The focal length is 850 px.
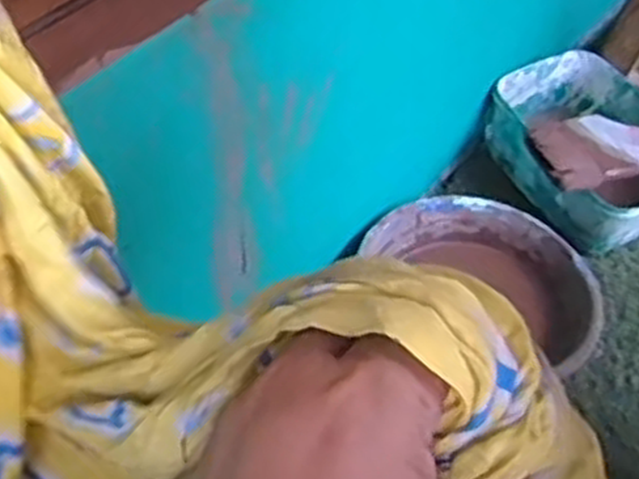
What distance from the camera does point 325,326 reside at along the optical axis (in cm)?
22.3

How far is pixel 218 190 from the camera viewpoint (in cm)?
57.3

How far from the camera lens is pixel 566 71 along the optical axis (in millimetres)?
983

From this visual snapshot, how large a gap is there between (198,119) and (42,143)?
17.6 cm

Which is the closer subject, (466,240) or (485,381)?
(485,381)

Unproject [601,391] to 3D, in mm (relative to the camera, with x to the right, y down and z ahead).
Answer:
(249, 134, 819)

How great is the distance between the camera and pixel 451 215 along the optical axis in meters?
0.849

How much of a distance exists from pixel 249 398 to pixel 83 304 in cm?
14.5

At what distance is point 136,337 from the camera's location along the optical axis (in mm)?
331

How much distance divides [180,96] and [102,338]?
20.3 centimetres

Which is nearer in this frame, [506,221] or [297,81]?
[297,81]

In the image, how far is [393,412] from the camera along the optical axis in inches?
7.91

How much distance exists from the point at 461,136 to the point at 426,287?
2.470 feet

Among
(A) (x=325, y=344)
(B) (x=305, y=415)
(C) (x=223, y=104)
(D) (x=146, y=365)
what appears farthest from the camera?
(C) (x=223, y=104)

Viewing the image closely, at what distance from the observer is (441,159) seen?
36.98 inches

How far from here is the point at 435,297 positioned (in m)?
0.216

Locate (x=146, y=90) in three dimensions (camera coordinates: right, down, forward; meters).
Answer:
(-0.098, -0.084, 0.470)

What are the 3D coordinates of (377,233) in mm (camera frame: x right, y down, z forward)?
(52, -6, 799)

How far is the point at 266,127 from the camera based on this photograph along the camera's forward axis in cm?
57.1

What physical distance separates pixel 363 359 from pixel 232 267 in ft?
1.437

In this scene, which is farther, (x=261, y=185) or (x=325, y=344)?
(x=261, y=185)

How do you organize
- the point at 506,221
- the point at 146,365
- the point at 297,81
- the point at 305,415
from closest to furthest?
the point at 305,415 < the point at 146,365 < the point at 297,81 < the point at 506,221

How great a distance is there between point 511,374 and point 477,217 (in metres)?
0.639
